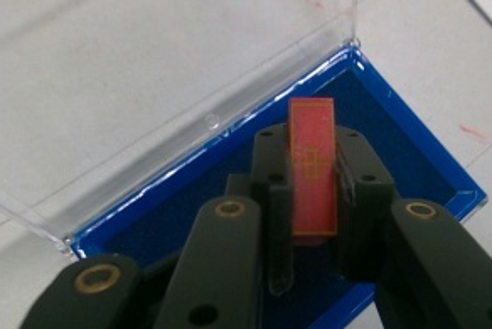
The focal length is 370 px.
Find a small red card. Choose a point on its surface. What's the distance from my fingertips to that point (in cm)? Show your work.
Where the fingertips would meet: pixel (295, 174), depth ≈ 10.8 cm
Small red card: pixel (312, 152), depth ≈ 10.1 cm
Ahead = object depth - fingertip depth = 10.1 - 10.8 = -0.7 cm
Right of the fingertips ≈ 0.4 cm
Down from the fingertips ≈ -0.6 cm
Straight-line distance = √(ahead² + right² + down²) = √((-0.7)² + 0.4² + (-0.6)²) = 1.0 cm
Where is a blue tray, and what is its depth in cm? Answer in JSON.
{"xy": [142, 230], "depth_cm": 12.8}
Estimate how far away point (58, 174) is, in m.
0.143
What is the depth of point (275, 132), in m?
0.113
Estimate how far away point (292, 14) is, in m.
0.170
